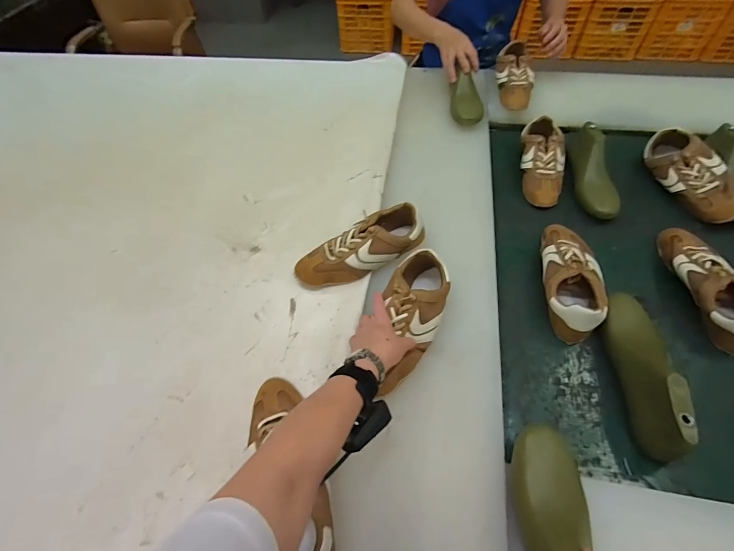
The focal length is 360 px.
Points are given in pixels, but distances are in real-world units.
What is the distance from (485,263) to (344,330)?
28.6cm

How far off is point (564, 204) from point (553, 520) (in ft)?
2.074

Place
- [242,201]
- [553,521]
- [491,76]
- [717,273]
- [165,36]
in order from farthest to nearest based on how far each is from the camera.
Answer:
[165,36] > [491,76] > [242,201] > [717,273] > [553,521]

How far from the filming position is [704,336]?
2.115ft

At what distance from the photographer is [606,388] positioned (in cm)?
60.1

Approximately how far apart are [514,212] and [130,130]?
94.8cm

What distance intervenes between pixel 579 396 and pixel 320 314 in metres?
0.447

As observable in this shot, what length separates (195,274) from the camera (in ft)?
2.274

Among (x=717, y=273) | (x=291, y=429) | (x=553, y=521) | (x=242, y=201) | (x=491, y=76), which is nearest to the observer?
(x=291, y=429)

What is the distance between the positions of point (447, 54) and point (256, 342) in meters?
0.875

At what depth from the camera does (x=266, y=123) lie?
97.8 cm

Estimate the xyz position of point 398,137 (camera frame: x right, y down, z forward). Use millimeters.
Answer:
(85, -377, 973)

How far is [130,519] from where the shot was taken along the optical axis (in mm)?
494

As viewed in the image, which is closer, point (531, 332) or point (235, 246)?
point (531, 332)

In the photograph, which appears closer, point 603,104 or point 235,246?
point 235,246

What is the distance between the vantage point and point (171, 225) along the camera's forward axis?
725 millimetres

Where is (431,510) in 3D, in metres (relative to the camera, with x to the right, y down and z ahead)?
(0.082, 0.301, 0.473)

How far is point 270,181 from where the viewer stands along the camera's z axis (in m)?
0.881

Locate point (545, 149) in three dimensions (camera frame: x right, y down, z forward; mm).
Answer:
(414, -293, 830)

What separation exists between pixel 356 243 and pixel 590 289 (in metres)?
0.427

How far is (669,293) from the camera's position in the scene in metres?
0.682

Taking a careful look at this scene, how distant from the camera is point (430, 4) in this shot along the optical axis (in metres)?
1.186

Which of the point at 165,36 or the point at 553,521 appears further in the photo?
the point at 165,36
